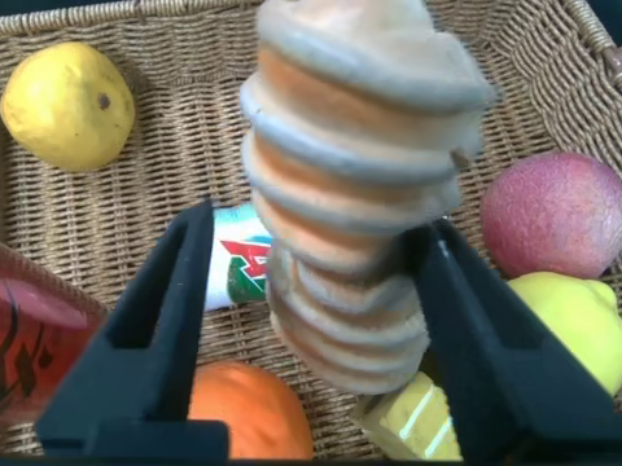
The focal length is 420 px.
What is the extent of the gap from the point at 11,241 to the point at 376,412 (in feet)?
0.761

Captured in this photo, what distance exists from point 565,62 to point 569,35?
0.052ft

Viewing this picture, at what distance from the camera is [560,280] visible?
0.202 meters

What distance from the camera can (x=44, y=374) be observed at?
128 mm

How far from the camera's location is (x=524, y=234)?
0.222 metres

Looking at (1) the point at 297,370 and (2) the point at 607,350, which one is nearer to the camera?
(2) the point at 607,350

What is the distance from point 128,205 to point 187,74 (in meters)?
0.103

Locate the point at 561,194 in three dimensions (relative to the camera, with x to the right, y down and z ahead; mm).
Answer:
(122, -19, 216)

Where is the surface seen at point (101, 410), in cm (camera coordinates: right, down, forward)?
(-3.6, 3.1, 7.0)

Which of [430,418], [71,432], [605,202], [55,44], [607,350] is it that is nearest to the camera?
[71,432]

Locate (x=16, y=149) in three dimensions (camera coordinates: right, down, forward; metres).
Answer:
(-0.198, -0.056, 0.267)

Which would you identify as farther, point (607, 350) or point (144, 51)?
point (144, 51)

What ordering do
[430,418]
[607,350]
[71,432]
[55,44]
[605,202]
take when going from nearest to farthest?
[71,432], [430,418], [607,350], [605,202], [55,44]

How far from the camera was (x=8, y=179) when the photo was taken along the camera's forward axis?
0.848 feet

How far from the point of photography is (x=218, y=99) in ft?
0.971

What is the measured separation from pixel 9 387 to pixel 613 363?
224mm

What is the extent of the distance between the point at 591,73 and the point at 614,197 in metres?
0.096

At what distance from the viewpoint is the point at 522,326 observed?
0.096 metres

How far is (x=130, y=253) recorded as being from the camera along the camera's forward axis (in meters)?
0.248

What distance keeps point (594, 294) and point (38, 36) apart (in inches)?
12.91

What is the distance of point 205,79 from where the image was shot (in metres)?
0.297

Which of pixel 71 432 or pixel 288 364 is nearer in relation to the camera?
pixel 71 432

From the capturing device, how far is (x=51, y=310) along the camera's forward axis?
134 millimetres
